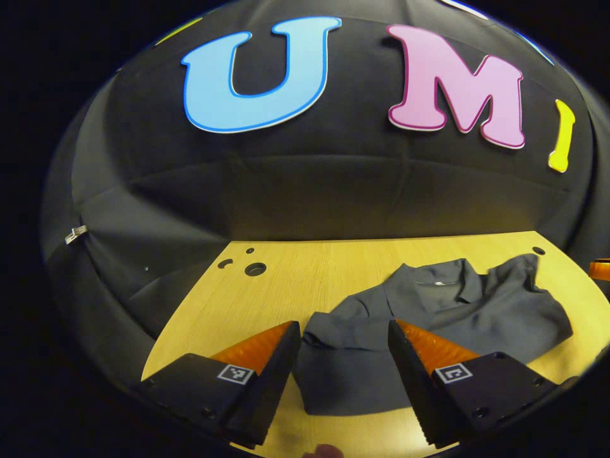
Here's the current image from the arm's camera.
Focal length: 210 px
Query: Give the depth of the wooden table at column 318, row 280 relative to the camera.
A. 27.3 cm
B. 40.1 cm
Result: B. 40.1 cm
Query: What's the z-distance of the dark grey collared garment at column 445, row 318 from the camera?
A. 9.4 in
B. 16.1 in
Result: A. 9.4 in
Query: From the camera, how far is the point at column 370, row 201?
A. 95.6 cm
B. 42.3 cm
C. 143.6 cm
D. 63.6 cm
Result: B. 42.3 cm
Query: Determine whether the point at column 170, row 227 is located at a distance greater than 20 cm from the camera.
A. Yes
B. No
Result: A. Yes
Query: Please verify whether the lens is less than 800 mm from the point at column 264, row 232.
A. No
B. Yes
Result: B. Yes
